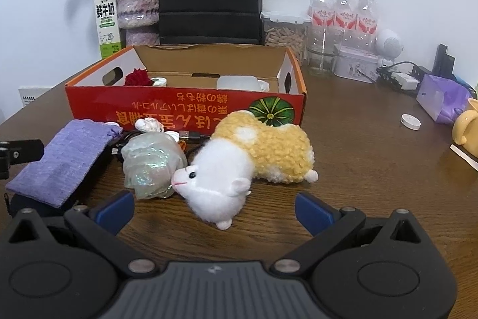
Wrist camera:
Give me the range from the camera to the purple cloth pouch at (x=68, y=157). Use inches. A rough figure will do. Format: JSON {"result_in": 9}
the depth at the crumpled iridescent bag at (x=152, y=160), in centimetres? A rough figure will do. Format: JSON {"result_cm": 21}
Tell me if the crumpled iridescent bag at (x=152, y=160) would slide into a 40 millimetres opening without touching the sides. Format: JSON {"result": false}
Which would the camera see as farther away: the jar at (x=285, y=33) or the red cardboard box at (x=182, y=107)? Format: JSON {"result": "jar"}
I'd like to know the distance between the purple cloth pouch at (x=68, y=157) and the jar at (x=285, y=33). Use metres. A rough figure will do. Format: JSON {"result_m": 0.51}
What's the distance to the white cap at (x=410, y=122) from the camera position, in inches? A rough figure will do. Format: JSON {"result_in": 13}
